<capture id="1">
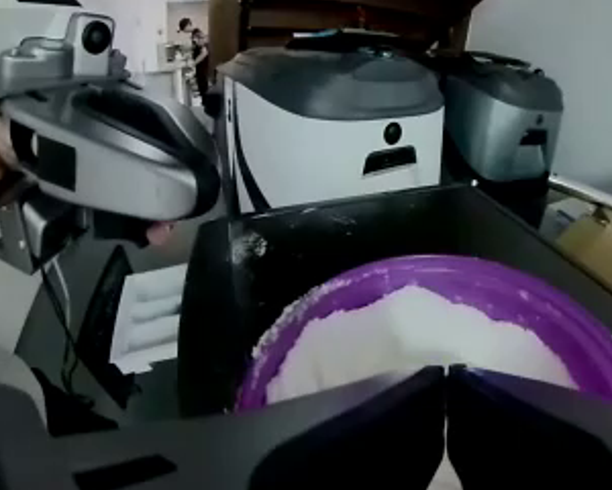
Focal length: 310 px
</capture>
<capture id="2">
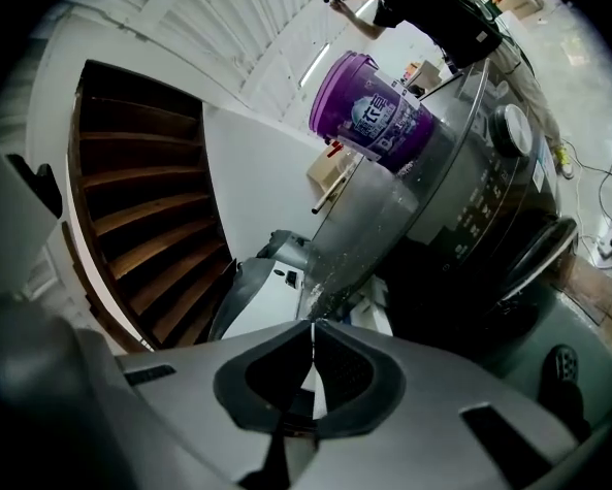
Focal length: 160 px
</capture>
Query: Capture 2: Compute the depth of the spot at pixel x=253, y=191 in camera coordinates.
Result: I'd say 61.4 in.
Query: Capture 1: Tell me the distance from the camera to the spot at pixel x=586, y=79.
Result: Its depth is about 32.3 in.
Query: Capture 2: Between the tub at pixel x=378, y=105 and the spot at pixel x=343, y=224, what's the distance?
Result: About 10.1 in.
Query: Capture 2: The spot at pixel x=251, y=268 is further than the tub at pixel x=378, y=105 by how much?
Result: It's 19.2 in deeper.
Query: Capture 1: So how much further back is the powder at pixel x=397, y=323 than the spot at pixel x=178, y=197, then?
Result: The powder at pixel x=397, y=323 sits 1.4 in further back.
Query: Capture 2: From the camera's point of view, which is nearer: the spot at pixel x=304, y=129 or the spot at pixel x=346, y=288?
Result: The spot at pixel x=346, y=288 is the nearer one.
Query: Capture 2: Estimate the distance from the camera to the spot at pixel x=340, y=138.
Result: Roughly 9.2 in.
